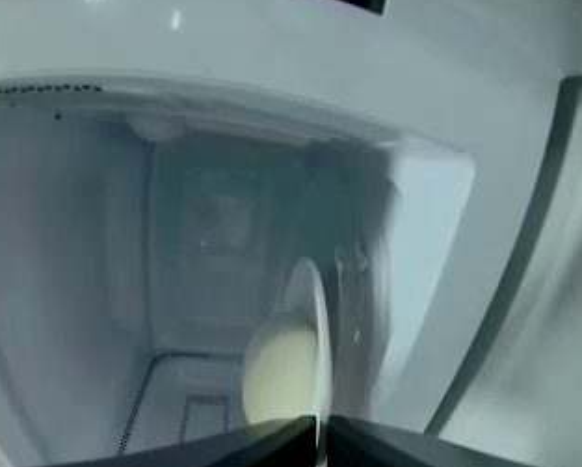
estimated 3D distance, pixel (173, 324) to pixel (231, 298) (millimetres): 91
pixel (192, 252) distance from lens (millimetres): 346
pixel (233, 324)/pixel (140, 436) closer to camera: pixel (140, 436)
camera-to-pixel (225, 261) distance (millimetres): 354
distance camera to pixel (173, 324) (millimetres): 362
